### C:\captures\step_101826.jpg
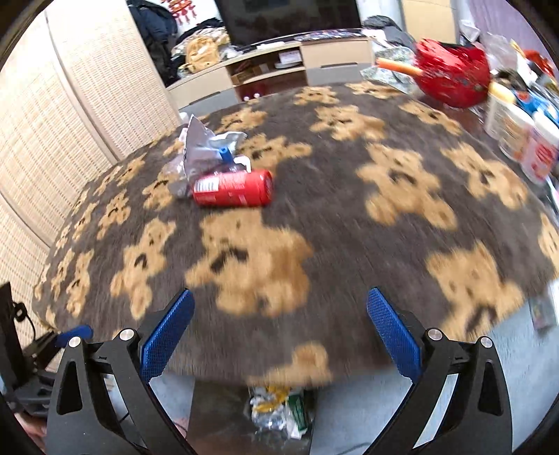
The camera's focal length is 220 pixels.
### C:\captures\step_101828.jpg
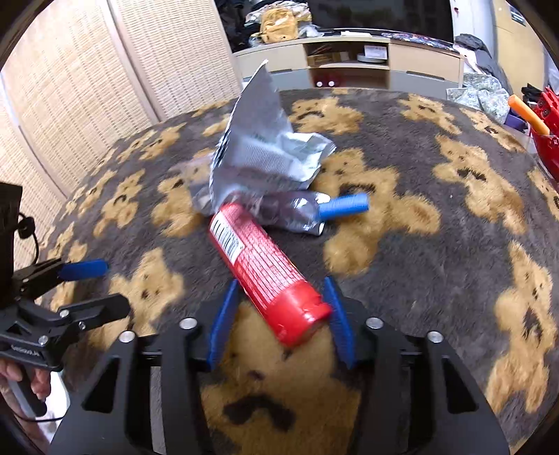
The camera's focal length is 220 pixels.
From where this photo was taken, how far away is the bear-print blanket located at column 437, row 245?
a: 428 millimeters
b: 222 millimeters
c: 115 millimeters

c

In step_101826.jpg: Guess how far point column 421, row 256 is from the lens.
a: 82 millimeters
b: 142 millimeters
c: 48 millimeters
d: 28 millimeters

b

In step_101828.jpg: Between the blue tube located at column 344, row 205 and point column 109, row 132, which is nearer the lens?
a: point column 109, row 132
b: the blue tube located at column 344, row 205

b

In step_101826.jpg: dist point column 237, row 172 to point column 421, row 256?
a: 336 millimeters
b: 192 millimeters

b

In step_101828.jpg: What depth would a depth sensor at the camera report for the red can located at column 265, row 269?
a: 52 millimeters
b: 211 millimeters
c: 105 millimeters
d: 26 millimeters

c

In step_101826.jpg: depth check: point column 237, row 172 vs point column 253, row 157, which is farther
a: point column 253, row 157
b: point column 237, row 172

a

